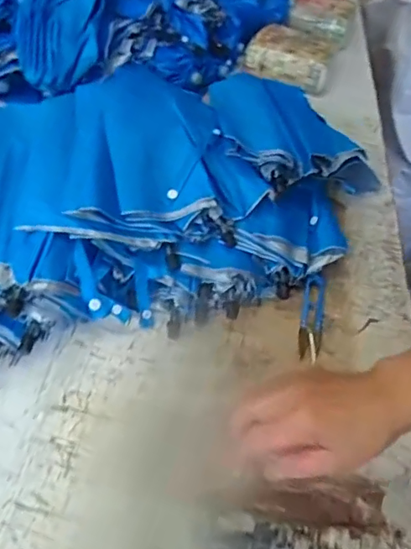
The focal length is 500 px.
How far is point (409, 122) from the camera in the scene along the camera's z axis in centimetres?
111.5

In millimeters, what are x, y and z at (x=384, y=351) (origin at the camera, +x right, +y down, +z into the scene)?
(205, 87, 582)

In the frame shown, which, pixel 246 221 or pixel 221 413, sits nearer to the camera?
pixel 221 413

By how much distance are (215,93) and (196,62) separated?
0.257 feet

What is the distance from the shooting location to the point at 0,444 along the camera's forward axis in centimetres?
50.6

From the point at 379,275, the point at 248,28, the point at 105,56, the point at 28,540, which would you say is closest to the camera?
the point at 28,540

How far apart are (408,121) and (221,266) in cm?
75.2

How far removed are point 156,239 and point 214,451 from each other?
237mm

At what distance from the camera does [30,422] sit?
0.518 meters

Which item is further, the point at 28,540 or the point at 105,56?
the point at 105,56

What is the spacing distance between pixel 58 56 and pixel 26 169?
26.2 centimetres

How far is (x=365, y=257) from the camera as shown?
66.0cm

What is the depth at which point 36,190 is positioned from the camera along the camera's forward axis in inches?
23.10

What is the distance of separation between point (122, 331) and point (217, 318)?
0.109 m

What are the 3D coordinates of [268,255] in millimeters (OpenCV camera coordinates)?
(77, -23, 609)

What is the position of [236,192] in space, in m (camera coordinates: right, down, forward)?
(0.040, -0.104, 0.628)

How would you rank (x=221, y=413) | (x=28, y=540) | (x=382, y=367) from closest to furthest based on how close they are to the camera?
(x=382, y=367) → (x=28, y=540) → (x=221, y=413)

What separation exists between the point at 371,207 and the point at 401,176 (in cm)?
54.7

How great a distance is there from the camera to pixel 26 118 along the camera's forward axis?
0.647 m

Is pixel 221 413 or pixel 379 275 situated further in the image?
pixel 379 275

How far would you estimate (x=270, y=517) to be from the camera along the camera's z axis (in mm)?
479

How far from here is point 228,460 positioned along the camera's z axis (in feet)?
1.662

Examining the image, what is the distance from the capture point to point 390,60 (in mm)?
1096
